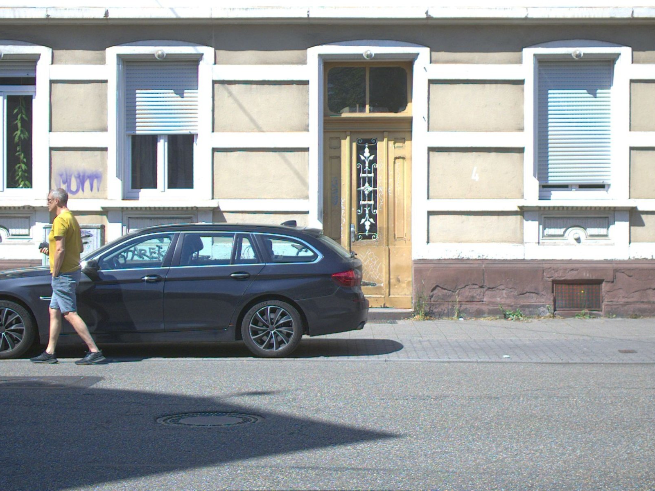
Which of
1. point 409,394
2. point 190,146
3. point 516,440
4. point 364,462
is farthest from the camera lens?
point 190,146

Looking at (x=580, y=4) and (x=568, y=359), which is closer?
(x=568, y=359)

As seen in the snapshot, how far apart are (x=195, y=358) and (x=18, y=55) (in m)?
6.85

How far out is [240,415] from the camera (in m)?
10.5

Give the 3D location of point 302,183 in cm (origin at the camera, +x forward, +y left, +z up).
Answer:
(2025, 36, 89)

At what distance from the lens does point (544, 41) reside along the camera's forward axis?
66.2 feet

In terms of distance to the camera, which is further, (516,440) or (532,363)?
(532,363)

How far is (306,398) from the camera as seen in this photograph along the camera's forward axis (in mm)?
11341

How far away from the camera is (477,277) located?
20083 millimetres

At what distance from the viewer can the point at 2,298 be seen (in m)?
15.6

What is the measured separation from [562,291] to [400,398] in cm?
909

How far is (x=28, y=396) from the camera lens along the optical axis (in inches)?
461

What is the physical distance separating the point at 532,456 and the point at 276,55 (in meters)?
12.2

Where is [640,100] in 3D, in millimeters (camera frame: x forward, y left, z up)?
(20133, -4474, 2071)

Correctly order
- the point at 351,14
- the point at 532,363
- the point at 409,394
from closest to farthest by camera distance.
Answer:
the point at 409,394 → the point at 532,363 → the point at 351,14

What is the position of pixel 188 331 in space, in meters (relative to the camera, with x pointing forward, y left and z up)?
(15.47, 1.53, -0.94)

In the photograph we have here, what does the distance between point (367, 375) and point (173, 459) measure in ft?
16.8

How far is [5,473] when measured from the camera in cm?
827

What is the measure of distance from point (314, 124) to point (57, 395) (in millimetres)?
9272

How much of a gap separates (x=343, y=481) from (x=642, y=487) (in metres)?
1.66

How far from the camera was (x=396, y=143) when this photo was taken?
20.5 metres

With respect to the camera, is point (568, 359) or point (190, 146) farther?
point (190, 146)

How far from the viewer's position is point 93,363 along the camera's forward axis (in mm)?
14703
